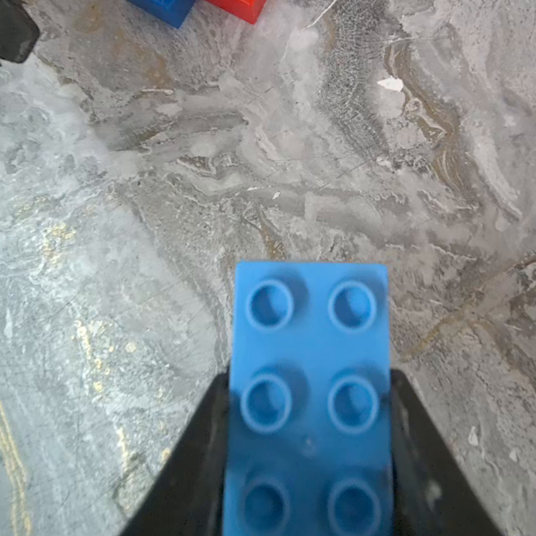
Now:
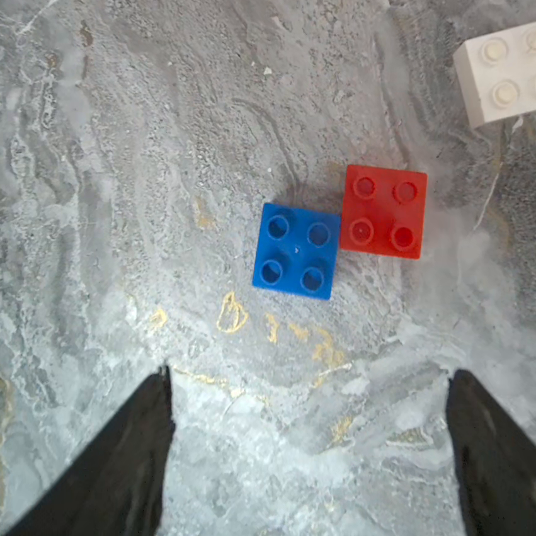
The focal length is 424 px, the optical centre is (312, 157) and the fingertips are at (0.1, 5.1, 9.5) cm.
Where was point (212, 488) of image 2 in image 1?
[13, 148]
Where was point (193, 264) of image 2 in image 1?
out of view
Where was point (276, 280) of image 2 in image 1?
out of view
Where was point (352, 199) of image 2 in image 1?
out of view
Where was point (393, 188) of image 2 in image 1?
out of view
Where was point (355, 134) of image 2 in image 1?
out of view
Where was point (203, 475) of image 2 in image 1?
[9, 136]
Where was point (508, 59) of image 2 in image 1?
out of view
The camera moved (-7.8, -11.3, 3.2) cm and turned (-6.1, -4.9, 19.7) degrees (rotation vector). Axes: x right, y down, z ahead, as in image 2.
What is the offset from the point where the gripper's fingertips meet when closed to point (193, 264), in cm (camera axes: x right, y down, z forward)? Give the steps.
Same point in image 1: out of view, so can't triangulate
Depth: about 18.8 cm
Right of the camera: about -5.3 cm
Down from the camera: about 4.4 cm
Offset = (right, down, depth) - fingertips = (-5.3, 4.4, 18.8) - (0.1, 5.1, 9.5) = (-5.4, -0.7, 9.3) cm
Between the fingers? no
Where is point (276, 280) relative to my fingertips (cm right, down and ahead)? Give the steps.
Same point in image 1: out of view, so can't triangulate
Depth: about 16.4 cm
Right of the camera: about -1.4 cm
Down from the camera: about 4.4 cm
Offset = (right, down, depth) - fingertips = (-1.4, 4.4, 16.4) - (0.1, 5.1, 9.5) = (-1.5, -0.7, 6.9) cm
Between the fingers? no
